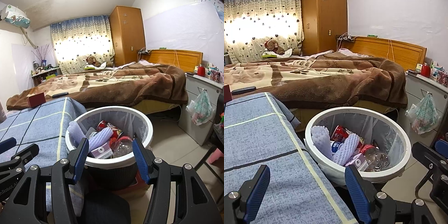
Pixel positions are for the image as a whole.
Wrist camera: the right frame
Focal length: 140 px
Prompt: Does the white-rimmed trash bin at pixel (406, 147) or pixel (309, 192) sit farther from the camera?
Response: white-rimmed trash bin at pixel (406, 147)

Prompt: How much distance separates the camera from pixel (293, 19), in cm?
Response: 221.8

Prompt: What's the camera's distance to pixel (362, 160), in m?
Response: 0.283

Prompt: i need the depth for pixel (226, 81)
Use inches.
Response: 30.3

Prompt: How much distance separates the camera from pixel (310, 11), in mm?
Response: 1923

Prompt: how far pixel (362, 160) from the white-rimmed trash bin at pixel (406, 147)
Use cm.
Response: 10.2

